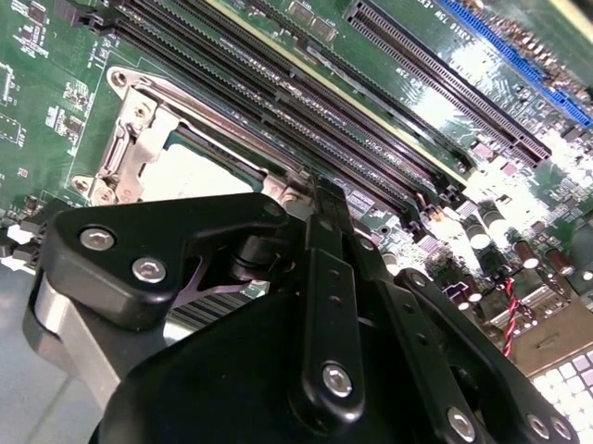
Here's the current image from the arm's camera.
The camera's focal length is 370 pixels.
Question: is the spot at pixel (212, 173) nearer to camera compared to the spot at pixel (243, 357)
Reply YES or NO.
Answer: NO

Question: The spot at pixel (132, 388) — depth?
Answer: Its depth is about 54 mm.

Question: How far does the spot at pixel (511, 46) sit from the spot at pixel (468, 130)?
Answer: My estimate is 33 mm.

Question: Is the camera closer to the spot at pixel (511, 46) than to the spot at pixel (468, 130)? Reply YES or NO.
Answer: YES

Question: If I drew a straight line from the spot at pixel (212, 173) to the spot at pixel (243, 357), how long would it be?
Answer: About 96 mm.

Question: camera to the spot at pixel (382, 52) distance pls
Answer: About 125 mm.

Question: Checking: how far is the spot at pixel (289, 35) from my camera right now?
Answer: 124 mm.

